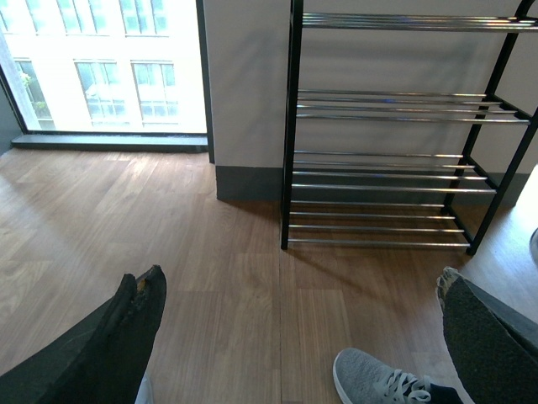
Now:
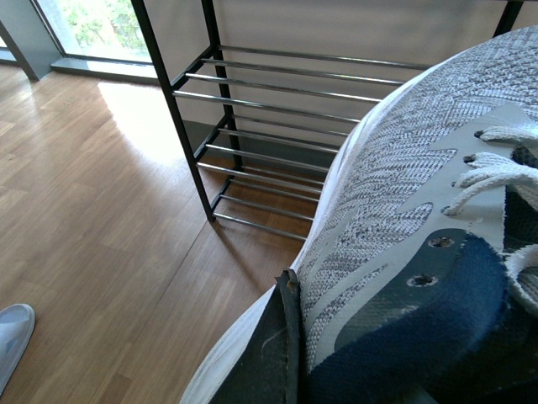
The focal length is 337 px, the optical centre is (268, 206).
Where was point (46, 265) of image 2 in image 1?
out of view
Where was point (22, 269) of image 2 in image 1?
out of view
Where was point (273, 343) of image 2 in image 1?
on the gripper
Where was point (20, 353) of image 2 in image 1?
out of view
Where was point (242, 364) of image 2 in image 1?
on the gripper
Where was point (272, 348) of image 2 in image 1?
on the gripper
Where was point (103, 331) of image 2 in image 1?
out of view
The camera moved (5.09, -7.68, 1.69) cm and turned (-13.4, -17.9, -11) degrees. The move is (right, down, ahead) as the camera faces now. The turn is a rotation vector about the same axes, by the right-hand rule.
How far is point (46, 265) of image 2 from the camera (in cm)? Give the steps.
Same point in image 1: out of view, so can't triangulate
Depth ≈ 89.8 cm
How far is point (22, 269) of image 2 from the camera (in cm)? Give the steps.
Same point in image 1: out of view, so can't triangulate
Depth ≈ 89.4 cm
